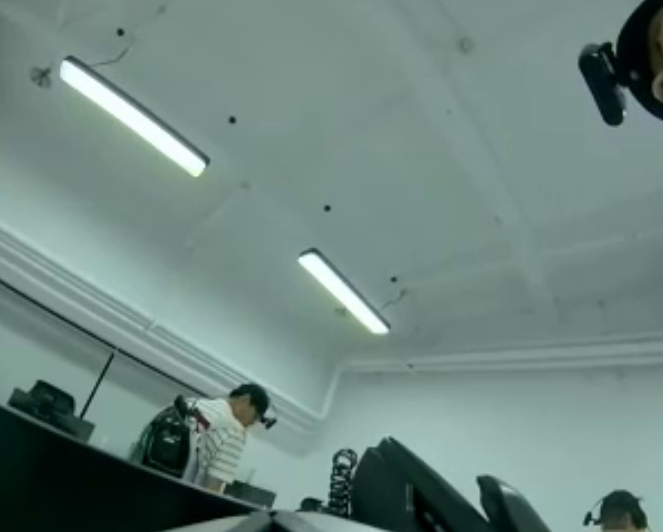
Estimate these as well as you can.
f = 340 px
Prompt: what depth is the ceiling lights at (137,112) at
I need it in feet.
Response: 6.3

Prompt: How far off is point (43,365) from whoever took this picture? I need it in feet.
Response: 7.7

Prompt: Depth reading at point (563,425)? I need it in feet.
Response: 8.3

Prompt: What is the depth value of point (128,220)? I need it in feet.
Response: 9.8

